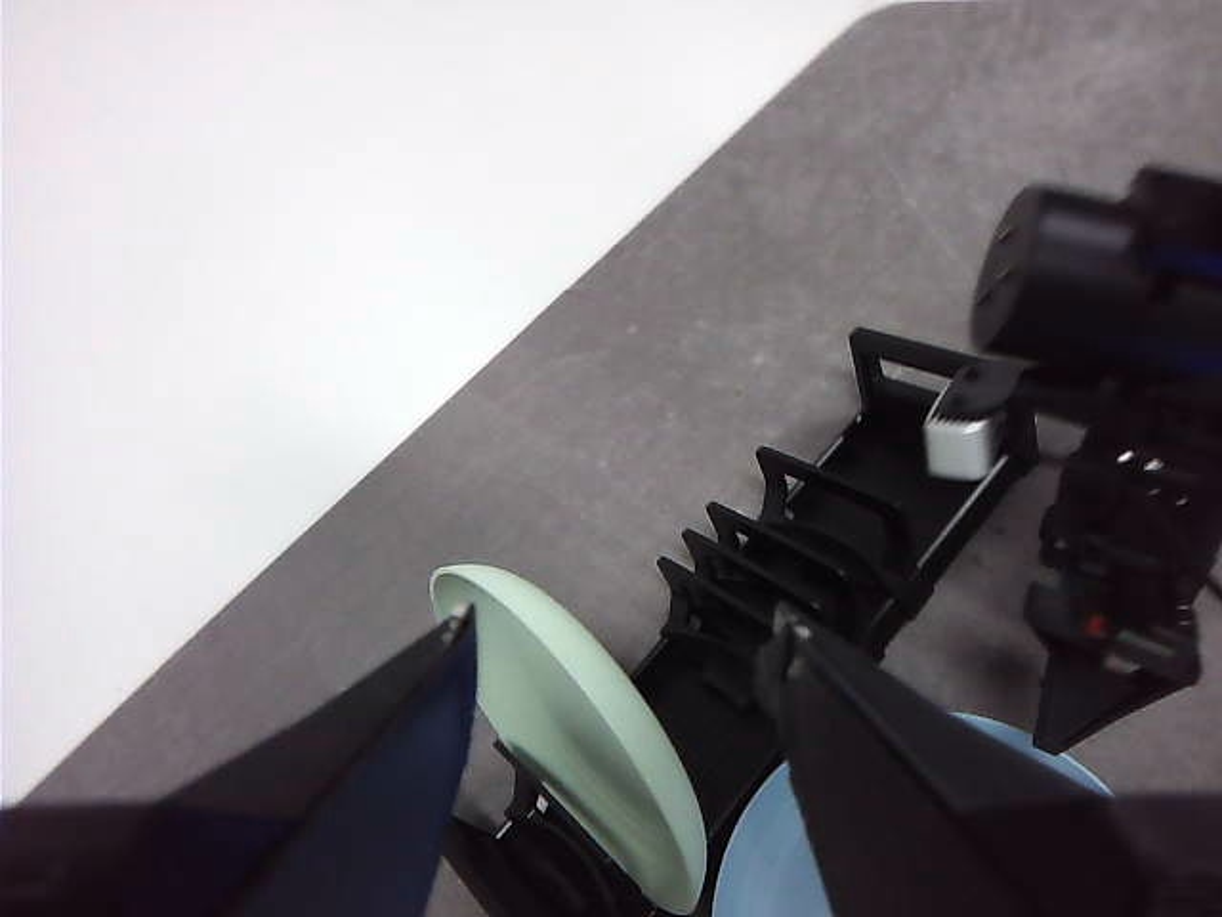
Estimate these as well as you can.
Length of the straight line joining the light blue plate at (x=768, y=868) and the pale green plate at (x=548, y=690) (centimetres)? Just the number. 14.5
